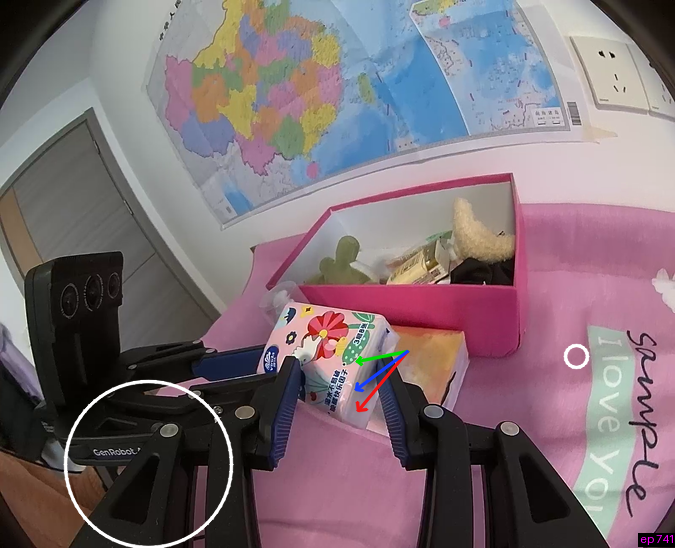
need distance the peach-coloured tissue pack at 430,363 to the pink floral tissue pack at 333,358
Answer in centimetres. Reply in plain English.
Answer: The distance from the peach-coloured tissue pack at 430,363 to the pink floral tissue pack at 333,358 is 9.1 centimetres.
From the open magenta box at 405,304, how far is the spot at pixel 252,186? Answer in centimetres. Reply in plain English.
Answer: A straight line from the open magenta box at 405,304 to the spot at pixel 252,186 would be 50.3 centimetres long.
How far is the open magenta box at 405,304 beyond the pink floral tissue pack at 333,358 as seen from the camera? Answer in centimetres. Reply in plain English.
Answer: The open magenta box at 405,304 is farther from the camera than the pink floral tissue pack at 333,358 by 8.6 centimetres.
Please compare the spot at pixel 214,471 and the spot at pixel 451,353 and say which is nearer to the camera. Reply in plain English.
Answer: In the depth comparison of the spot at pixel 214,471 and the spot at pixel 451,353, the closer one is the spot at pixel 214,471.
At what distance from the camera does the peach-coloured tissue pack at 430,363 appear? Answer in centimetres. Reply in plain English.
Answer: Relative to the camera, the peach-coloured tissue pack at 430,363 sits at a depth of 17.3 centimetres.
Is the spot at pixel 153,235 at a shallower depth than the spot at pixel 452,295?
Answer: no
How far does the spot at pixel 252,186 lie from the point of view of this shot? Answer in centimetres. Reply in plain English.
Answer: From the viewpoint of this photo, the spot at pixel 252,186 is 54.5 centimetres away.
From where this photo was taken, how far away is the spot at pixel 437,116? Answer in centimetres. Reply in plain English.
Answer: The distance between the camera and the spot at pixel 437,116 comes out to 24.6 centimetres.
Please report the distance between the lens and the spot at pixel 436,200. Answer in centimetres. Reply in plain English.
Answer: In this image, the depth of the spot at pixel 436,200 is roughly 29.7 centimetres.
